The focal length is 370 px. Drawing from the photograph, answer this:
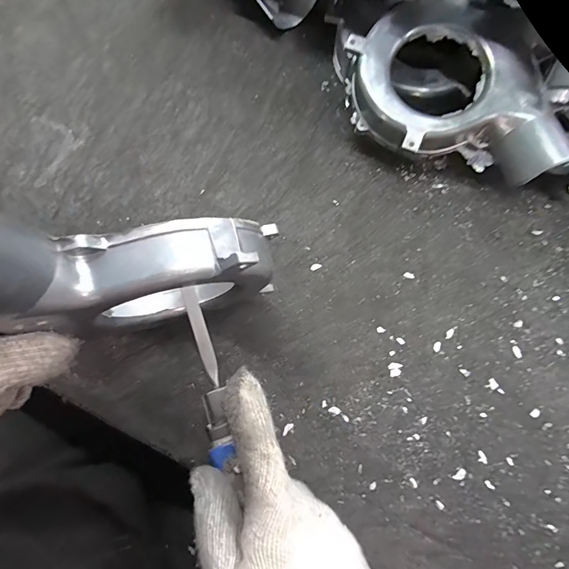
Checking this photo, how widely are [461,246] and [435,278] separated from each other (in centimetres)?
4.1

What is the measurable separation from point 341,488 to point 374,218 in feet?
0.74

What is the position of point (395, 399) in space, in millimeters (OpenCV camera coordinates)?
(87, 90, 292)

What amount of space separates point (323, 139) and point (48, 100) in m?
0.28

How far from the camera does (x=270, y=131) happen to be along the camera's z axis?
37.2cm

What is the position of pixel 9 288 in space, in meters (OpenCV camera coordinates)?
(-0.105, 0.002, 0.141)

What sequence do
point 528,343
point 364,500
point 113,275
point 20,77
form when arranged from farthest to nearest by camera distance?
point 20,77, point 528,343, point 364,500, point 113,275

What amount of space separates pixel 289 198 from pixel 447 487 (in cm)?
26.8

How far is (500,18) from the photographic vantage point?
1.095 ft

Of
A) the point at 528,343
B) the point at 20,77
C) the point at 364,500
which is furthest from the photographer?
the point at 20,77

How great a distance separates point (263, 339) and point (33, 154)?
280 mm

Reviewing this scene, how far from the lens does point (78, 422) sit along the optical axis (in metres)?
0.39

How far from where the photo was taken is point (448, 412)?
0.29m

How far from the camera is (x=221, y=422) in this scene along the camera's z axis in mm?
234

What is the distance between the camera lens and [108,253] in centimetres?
17.8

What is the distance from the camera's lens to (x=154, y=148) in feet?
1.18

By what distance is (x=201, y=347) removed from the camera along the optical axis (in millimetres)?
258

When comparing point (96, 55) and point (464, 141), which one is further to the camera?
point (96, 55)

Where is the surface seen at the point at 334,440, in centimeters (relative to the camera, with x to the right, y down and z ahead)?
(3.7, 11.8, 28.1)

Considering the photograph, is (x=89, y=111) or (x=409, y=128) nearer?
(x=409, y=128)

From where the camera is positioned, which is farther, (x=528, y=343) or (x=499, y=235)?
(x=499, y=235)

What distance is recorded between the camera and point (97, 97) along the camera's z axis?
380 millimetres

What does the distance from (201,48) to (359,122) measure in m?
0.20
